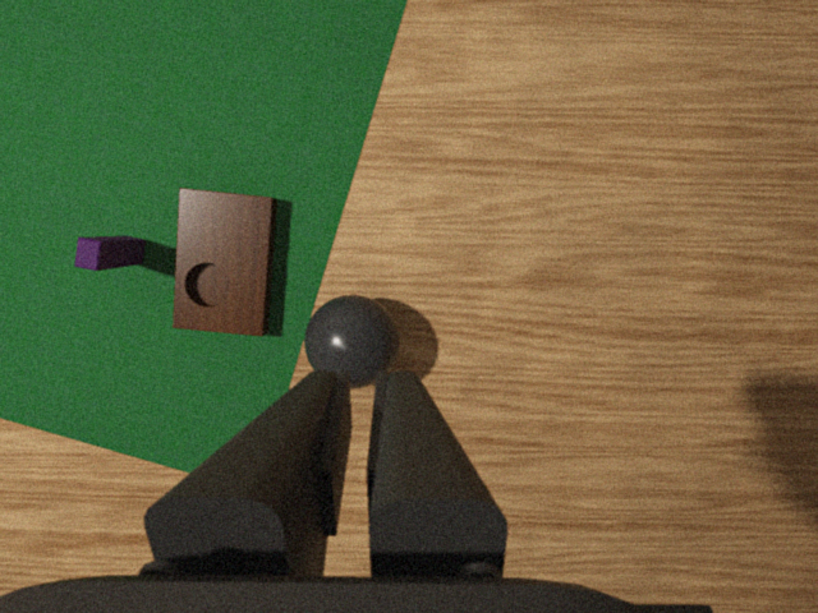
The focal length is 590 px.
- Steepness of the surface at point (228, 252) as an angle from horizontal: 0°
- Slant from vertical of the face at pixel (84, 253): 90°
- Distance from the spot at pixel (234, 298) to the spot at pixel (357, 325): 9 centimeters
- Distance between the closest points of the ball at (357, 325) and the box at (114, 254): 11 centimeters
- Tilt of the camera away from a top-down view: 8°
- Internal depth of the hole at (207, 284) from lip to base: 1 centimeter
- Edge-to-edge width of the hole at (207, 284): 3 centimeters
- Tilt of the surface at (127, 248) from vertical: 0°
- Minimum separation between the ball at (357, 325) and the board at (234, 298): 3 centimeters
